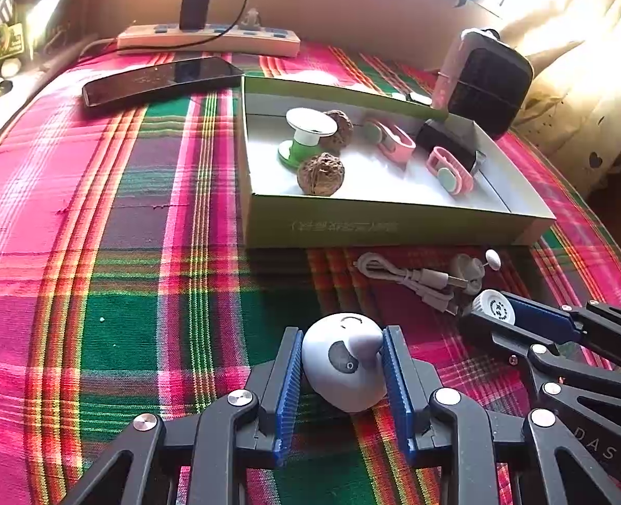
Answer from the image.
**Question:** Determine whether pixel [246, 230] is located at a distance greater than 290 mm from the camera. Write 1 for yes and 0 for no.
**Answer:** 0

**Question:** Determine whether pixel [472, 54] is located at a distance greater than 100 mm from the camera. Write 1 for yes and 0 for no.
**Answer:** 1

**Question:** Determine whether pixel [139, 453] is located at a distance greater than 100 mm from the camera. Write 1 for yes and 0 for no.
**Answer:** 0

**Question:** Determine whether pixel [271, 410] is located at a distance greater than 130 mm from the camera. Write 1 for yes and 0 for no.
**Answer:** 0

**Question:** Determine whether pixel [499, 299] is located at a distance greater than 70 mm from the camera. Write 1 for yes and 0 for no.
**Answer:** 1

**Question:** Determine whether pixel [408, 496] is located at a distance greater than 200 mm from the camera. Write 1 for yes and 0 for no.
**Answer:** 0

